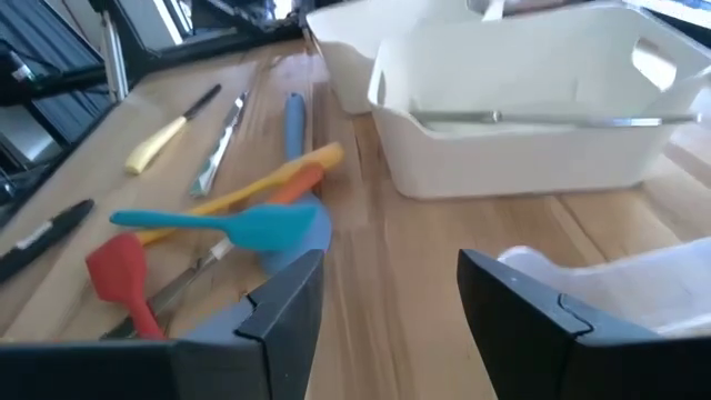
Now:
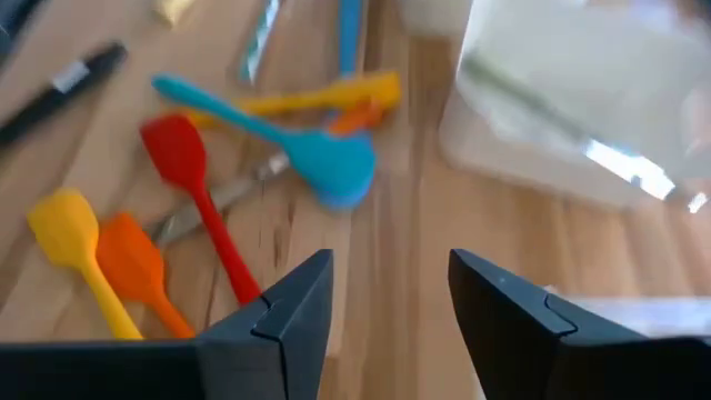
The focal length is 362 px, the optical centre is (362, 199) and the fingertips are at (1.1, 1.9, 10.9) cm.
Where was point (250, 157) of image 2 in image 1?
[198, 255]
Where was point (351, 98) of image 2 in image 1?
[292, 172]
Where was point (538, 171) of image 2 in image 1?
[509, 171]
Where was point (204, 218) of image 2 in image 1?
[137, 324]
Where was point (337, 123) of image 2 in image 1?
[280, 196]
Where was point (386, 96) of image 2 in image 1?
[327, 161]
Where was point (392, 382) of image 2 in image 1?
out of view
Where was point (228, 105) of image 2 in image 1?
[176, 214]
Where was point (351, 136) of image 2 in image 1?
[296, 202]
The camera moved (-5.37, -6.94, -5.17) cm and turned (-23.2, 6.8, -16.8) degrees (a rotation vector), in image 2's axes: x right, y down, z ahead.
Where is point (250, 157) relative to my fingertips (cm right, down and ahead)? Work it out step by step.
In image 1: (198, 255)
Lens distortion: small
Without the rotation = (198, 255) rotated by (23.2, -6.8, 16.8) degrees = (146, 43)
Shift in y = 43 − 157 = -114 px
Pixels from centre = 43 − 199 = -156 px
Depth = (focal length × move down − pixels from centre × move ahead) ÷ shift = (362 × (-6.94) − (-156) × (-5.17)) ÷ (-114) = (-2512.28 − 806.52) ÷ (-114) = -3318.8 ÷ (-114) = 29.1 cm
Right of the camera = (x − centre x) × depth ÷ focal length = (250 − 362) × 29.1 ÷ 362 = -9.0 cm
Down from the camera = (y − centre y) × depth ÷ focal length = (157 − 199) × 29.1 ÷ 362 = -3.4 cm
From the fingertips = (right, down, depth) − fingertips = (-9.0, -3.4, 29.1) − (1.1, 1.9, 10.9) = (-10.1, -5.3, 18.2) cm
Between the fingers? no
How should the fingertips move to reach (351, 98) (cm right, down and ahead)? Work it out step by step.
In image 1: (292, 172)
Lens distortion: small
Without the rotation = (292, 172) rotated by (23.2, -6.8, 16.8) degrees = (270, -22)
Shift in y = -22 − 98 = -120 px
Pixels from centre = -22 − 199 = -221 px
Depth = (focal length × move down − pixels from centre × move ahead) ÷ shift = (362 × (-6.94) − (-221) × (-5.17)) ÷ (-120) = (-2512.28 − 1142.57) ÷ (-120) = -3654.85 ÷ (-120) = 30.5 cm
Right of the camera = (x − centre x) × depth ÷ focal length = (351 − 362) × 30.5 ÷ 362 = -0.9 cm
Down from the camera = (y − centre y) × depth ÷ focal length = (98 − 199) × 30.5 ÷ 362 = -8.5 cm
From the fingertips = (right, down, depth) − fingertips = (-0.9, -8.5, 30.5) − (1.1, 1.9, 10.9) = (-2.0, -10.4, 19.6) cm
Between the fingers? no
